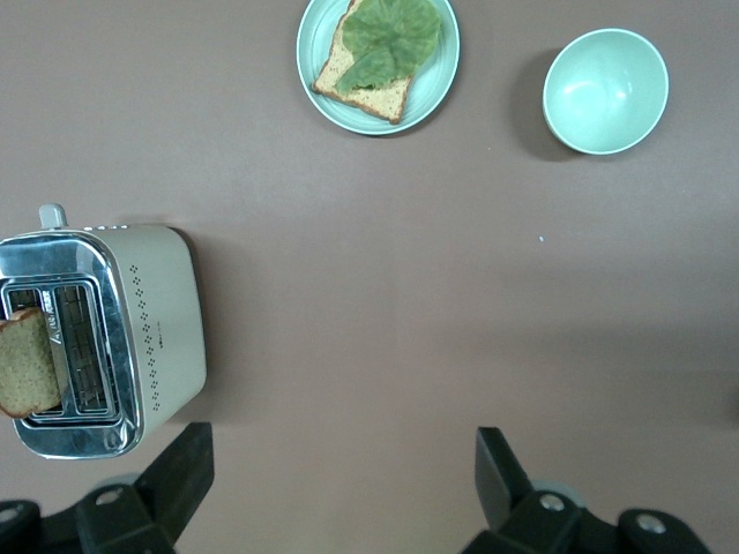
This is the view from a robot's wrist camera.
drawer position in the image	can't see any drawer
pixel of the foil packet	can't see any foil packet
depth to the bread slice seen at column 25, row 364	18.1 inches
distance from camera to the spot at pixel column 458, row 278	23.5 inches
